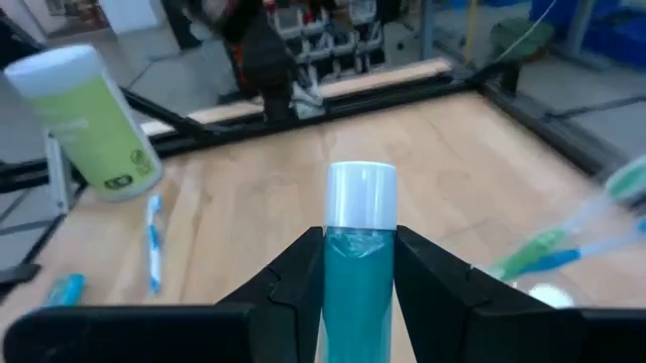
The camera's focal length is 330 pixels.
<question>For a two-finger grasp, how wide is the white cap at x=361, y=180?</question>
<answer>roughly 2 centimetres</answer>
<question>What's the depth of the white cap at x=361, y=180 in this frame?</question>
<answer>About 10 centimetres.</answer>
